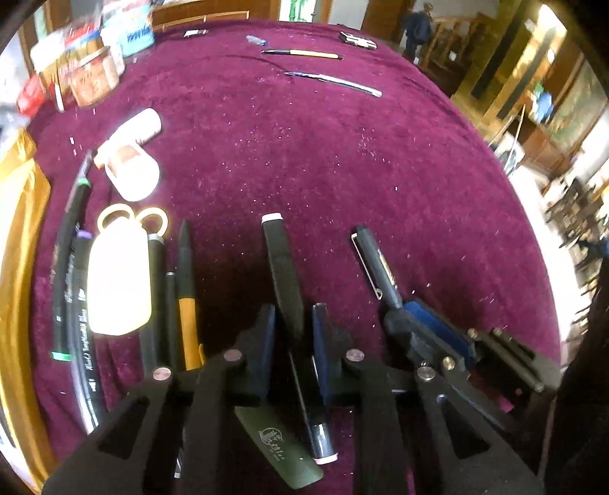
Q: distance from camera to pixel <127, 386>? Answer in a sentence.
A: Its depth is about 0.096 meters.
Q: Pixel <216, 223> — depth? Tell me briefly.
A: About 0.150 meters.
Q: what is distance of pixel <379, 75> to the camera
Answer in a sentence.
A: Its depth is about 0.299 meters.
Q: the depth at pixel <178, 256>? Tell me briefly.
A: 0.130 meters or so.
Q: In this photo, does pixel <471, 209> lie less than 0.5 meters from the point the shot was taken from?
A: yes
Q: From the camera's point of view, is pixel <297, 377> more than 0.2 meters away?
A: no
Q: Depth reading at pixel <287, 56>? Answer in a sentence.
A: It's roughly 0.288 meters from the lens.
Q: Can you estimate how far pixel <127, 386> is from pixel <297, 377>? Tell me briefly.
A: Somewhere around 0.103 meters.
